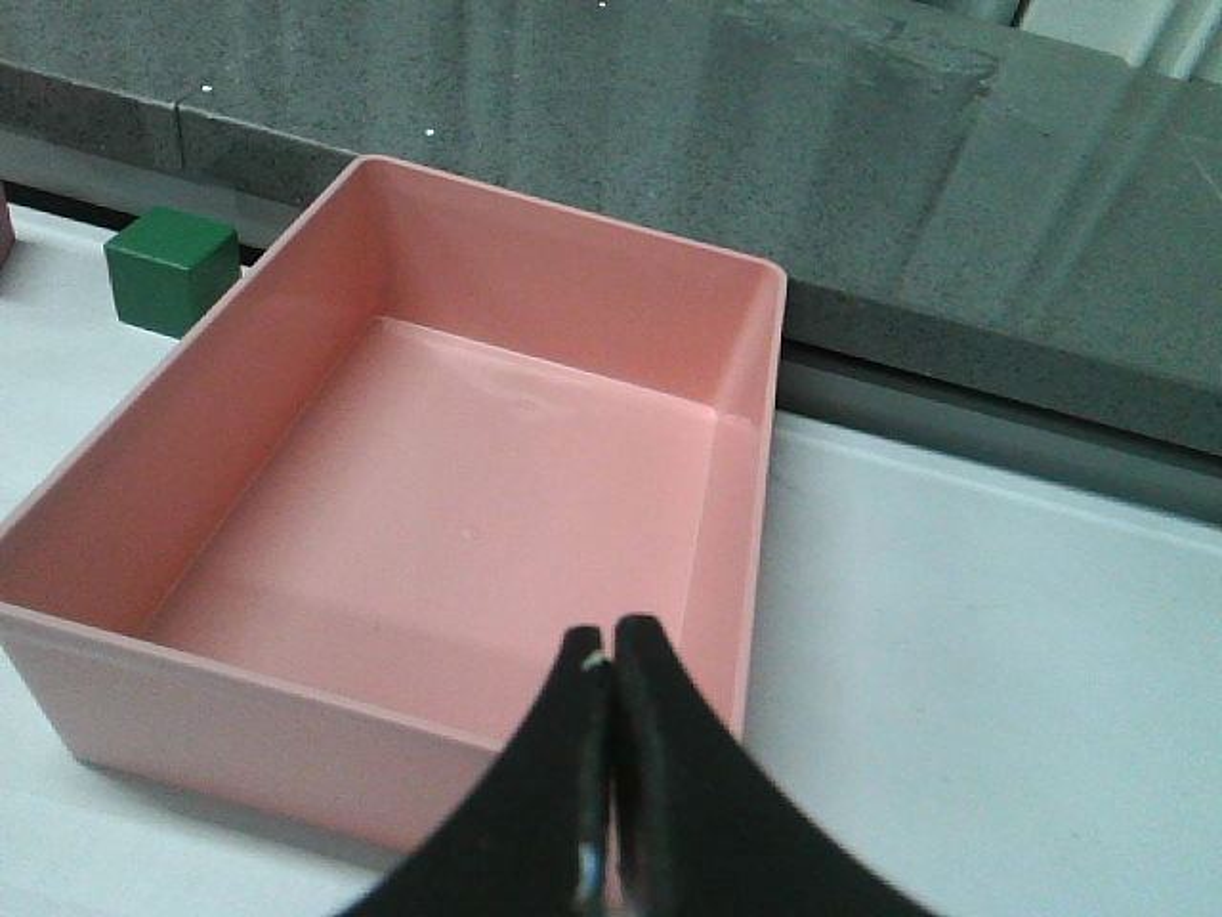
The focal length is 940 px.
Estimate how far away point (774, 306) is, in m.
0.49
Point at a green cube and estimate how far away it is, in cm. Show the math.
Location: (172, 262)
Endpoints: (151, 330), (186, 213)
Apparent size = √((186 − 151)² + (330 − 213)²) = 122 px
Physical size ≈ 6.7 cm
Distance from the camera = focal length × physical size ÷ apparent size = 940 × 6.7 ÷ 122 = 51.6 cm
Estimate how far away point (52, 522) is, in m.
0.31
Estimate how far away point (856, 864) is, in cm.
6.7
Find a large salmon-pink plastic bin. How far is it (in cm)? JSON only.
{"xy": [468, 428], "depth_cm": 50.9}
